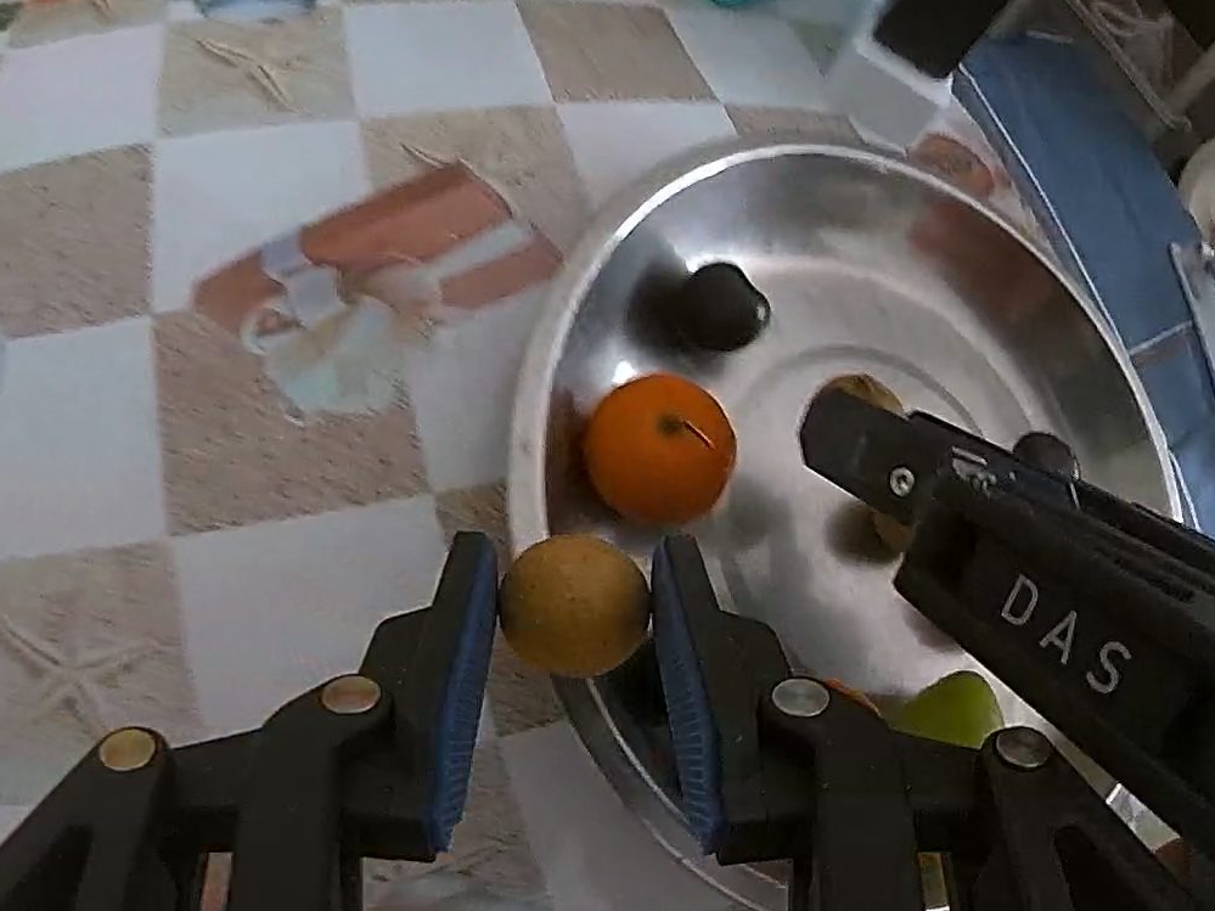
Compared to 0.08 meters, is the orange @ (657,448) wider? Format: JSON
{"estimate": false}
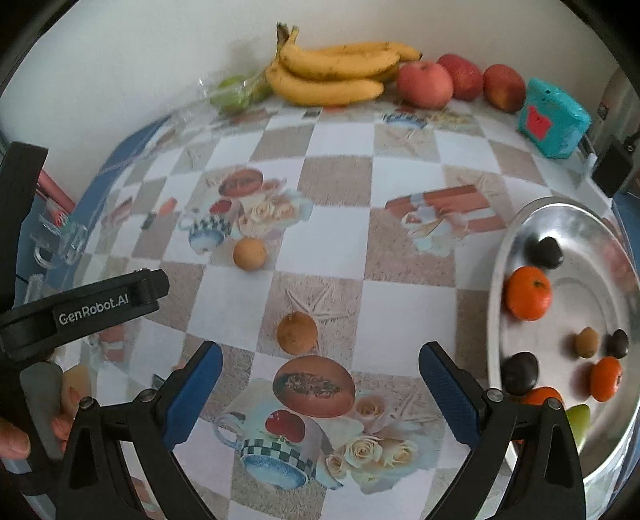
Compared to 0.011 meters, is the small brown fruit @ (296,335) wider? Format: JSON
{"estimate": true}
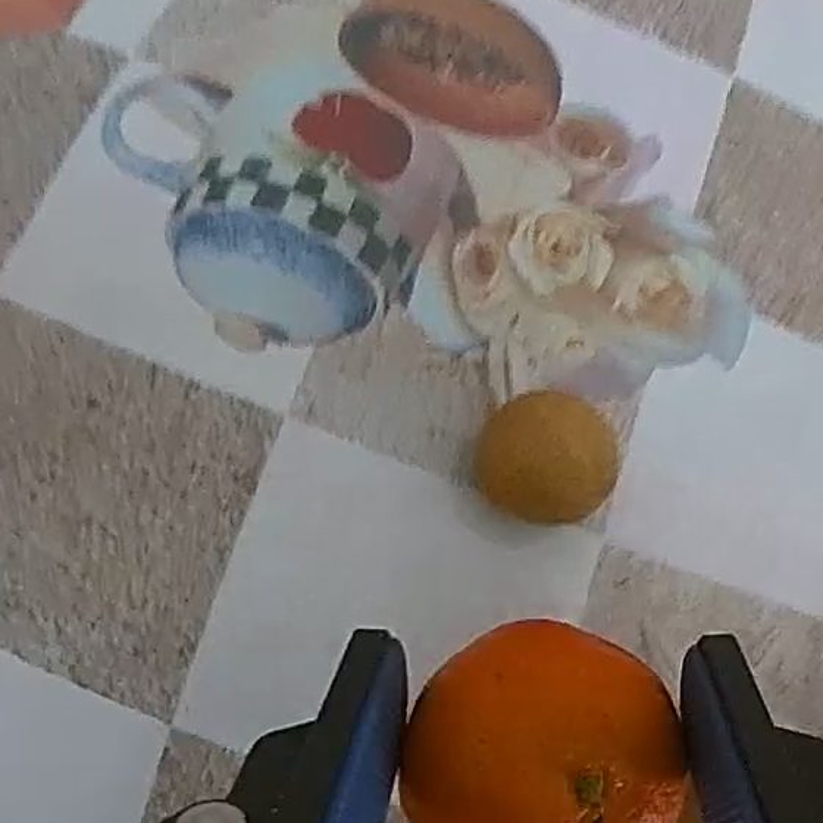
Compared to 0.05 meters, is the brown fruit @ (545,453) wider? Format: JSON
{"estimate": false}
